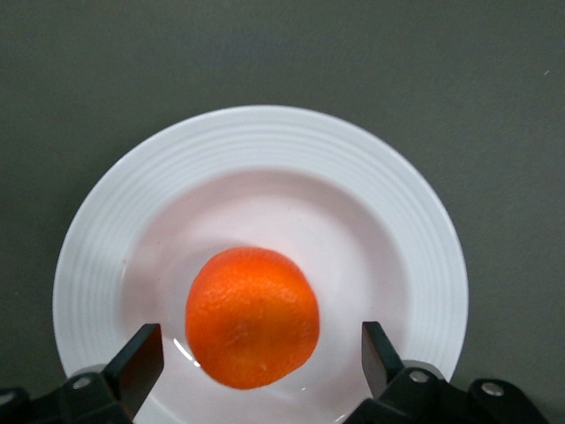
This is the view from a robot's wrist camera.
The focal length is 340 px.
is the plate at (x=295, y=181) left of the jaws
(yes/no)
No
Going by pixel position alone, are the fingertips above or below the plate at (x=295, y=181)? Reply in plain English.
In the picture, the fingertips are below the plate at (x=295, y=181).
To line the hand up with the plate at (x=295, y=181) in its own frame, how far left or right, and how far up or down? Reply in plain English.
The alignment correction needed for the plate at (x=295, y=181) in the gripper frame is 1.6 centimetres to the right and 7.9 centimetres up.
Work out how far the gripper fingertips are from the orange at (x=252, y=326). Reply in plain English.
The gap between the jaw tips and the orange at (x=252, y=326) is about 1.7 centimetres.
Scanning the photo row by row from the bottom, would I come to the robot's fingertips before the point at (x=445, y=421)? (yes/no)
No.
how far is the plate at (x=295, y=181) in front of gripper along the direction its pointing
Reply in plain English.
Along where the gripper points, the separation between its tips and the plate at (x=295, y=181) is 2.6 centimetres.
